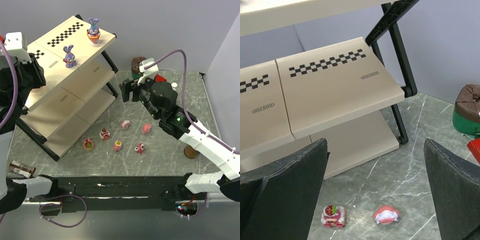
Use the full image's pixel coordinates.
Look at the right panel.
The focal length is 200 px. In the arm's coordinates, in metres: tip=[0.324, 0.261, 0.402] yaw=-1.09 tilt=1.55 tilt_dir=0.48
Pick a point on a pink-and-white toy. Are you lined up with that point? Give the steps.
Pink-and-white toy: pixel (386, 215)
Going straight down, the gripper lands at: (385, 232)
Error right in the image ≈ 0.002 m
Error up in the image ≈ 0.024 m
Image right, in the arm's axes = (cos(yaw), sin(yaw)) = (cos(-1.09), sin(-1.09)) = (0.462, -0.887)
Image up, in the arm's axes = (-sin(yaw), cos(yaw)) = (0.887, 0.462)
Move = error right × image right + error up × image up = 0.002 × (0.462, -0.887) + 0.024 × (0.887, 0.462) = (0.022, 0.009) m
New position = tip + move = (0.324, 0.261) + (0.022, 0.009) = (0.346, 0.270) m
Distance to move = √(0.022² + 0.009²) = 0.024 m
Lined up (within 0.02 m)? 0.024 ≥ 0.02, so no
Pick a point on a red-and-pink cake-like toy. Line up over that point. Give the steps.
Red-and-pink cake-like toy: pixel (334, 215)
Going straight down, the gripper lands at: (385, 232)
Error right in the image ≈ -0.112 m
Error up in the image ≈ 0.023 m
Image right, in the arm's axes = (cos(yaw), sin(yaw)) = (cos(-1.09), sin(-1.09)) = (0.462, -0.887)
Image up, in the arm's axes = (-sin(yaw), cos(yaw)) = (0.887, 0.462)
Move = error right × image right + error up × image up = -0.112 × (0.462, -0.887) + 0.023 × (0.887, 0.462) = (-0.031, 0.110) m
New position = tip + move = (0.324, 0.261) + (-0.031, 0.110) = (0.293, 0.371) m
Distance to move = √((-0.031)² + 0.110²) = 0.114 m
Lined up before the move (within 0.02 m)? 0.114 ≥ 0.02, so no
